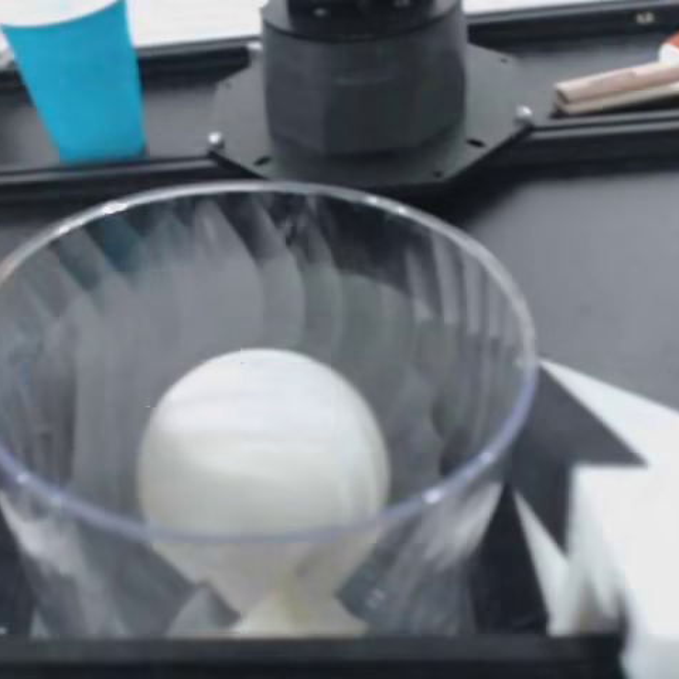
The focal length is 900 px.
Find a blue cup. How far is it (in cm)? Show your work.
Location: (78, 62)
Edges: (31, 97), (137, 73)
Size in the image = √((137 − 31)² + (97 − 73)²) = 109 px
True size ≈ 7.2 cm
Depth = focal length × true size / size in the image = 900 × 7.2 / 109 = 59.4 cm
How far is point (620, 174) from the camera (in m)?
0.543
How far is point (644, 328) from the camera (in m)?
0.434
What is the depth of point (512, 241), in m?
0.503
